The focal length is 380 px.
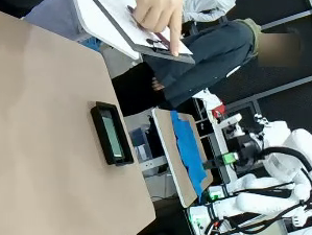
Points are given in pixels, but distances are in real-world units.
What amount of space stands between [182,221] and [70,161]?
4.461ft

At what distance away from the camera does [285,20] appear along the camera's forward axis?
4.68m

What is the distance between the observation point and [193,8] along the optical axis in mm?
3210

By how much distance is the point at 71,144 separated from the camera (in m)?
0.88

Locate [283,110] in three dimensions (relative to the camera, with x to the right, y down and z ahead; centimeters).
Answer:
(165.4, -11.9, 475.4)

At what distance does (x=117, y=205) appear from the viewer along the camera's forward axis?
987 millimetres

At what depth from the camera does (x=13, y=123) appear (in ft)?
2.25

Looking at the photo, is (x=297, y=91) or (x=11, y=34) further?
(x=297, y=91)

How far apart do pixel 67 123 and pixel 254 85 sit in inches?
167.49

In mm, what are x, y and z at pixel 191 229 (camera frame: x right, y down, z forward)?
(196, 626, 2054)

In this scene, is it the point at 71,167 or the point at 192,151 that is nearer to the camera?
the point at 71,167

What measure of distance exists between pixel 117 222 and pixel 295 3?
14.931ft

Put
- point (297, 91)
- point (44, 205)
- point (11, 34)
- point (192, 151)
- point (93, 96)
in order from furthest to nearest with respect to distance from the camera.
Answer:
point (297, 91)
point (192, 151)
point (93, 96)
point (11, 34)
point (44, 205)

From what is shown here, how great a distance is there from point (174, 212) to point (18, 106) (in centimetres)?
151.1

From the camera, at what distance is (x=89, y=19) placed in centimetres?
130.6

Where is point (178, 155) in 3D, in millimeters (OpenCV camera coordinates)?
(138, 227, 2283)

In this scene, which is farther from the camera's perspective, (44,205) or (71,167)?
(71,167)

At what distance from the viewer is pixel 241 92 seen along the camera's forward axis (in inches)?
193.14

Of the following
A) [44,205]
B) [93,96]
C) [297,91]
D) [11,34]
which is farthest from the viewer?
[297,91]

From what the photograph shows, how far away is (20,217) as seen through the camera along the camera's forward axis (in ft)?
2.00

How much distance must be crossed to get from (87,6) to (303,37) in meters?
4.02

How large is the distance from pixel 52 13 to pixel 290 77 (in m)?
3.25

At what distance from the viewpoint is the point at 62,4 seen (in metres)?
2.69
